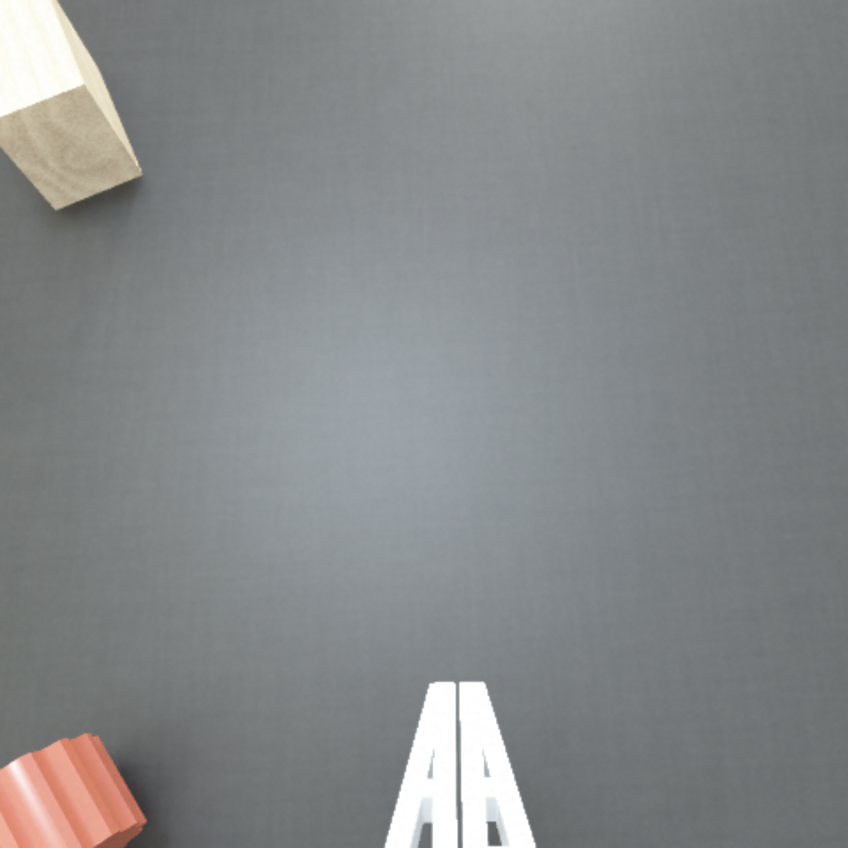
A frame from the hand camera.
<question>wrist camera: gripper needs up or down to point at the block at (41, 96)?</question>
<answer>up</answer>
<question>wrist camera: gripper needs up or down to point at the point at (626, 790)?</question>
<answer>down</answer>
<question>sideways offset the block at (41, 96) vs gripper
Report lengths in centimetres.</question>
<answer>9.7 left</answer>
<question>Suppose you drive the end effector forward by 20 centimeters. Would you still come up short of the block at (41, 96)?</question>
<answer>No.</answer>
